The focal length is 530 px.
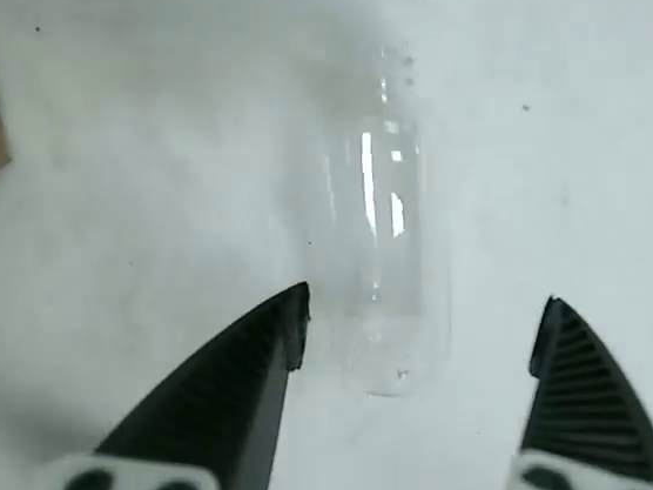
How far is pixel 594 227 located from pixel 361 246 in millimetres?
82

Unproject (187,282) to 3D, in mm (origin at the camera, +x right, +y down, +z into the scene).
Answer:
(-55, 15, 213)

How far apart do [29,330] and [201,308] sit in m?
0.079

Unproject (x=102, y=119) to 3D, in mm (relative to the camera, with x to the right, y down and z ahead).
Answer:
(-76, -43, 187)

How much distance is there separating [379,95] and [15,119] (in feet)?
0.415

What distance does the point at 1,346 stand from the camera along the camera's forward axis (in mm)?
240

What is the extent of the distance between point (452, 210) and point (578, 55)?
0.062m

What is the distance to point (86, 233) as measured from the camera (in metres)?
0.209

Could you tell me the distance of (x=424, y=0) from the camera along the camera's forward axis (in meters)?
0.156

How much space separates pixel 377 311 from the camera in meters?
0.208

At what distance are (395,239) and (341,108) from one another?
0.166ft

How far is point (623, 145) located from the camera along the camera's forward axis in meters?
0.167

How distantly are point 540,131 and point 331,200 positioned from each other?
0.074m

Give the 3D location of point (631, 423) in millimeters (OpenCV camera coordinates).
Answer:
(51, 30, 87)

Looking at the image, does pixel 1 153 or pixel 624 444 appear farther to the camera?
pixel 1 153

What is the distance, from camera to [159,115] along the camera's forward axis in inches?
7.23

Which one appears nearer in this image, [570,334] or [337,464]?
[570,334]

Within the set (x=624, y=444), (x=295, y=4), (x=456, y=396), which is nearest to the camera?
(x=624, y=444)

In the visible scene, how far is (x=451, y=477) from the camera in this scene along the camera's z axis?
0.795 ft

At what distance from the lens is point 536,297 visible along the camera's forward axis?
7.72 inches

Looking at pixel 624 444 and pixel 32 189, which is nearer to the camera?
pixel 624 444

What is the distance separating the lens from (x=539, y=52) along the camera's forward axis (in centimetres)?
15.8

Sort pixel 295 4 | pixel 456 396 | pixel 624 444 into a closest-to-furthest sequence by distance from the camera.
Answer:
pixel 624 444 → pixel 295 4 → pixel 456 396
